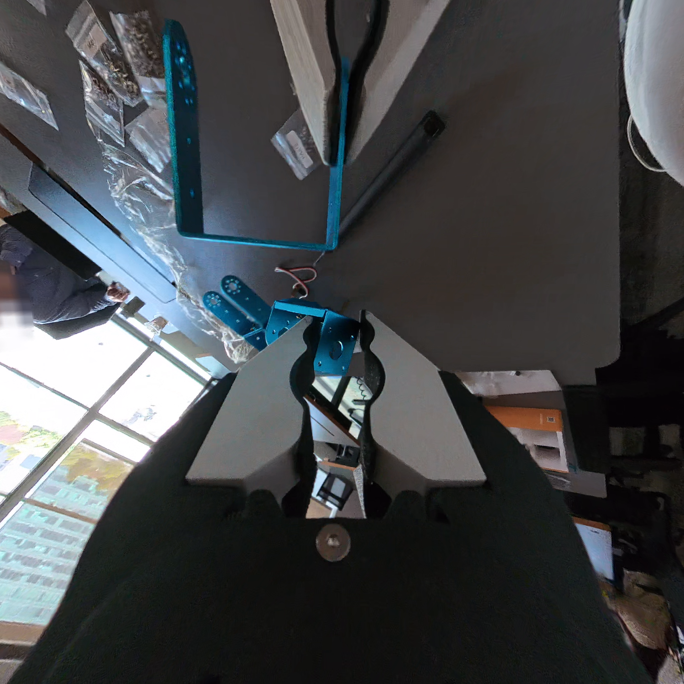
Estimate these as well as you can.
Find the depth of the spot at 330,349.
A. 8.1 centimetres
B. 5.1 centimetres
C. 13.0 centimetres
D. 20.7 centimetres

C

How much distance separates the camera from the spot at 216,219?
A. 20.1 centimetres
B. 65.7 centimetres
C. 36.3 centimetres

C

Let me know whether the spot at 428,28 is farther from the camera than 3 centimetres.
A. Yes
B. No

A

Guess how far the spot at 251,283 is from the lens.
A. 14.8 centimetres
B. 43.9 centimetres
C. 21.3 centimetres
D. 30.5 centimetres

B

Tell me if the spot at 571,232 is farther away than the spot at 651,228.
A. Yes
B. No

B

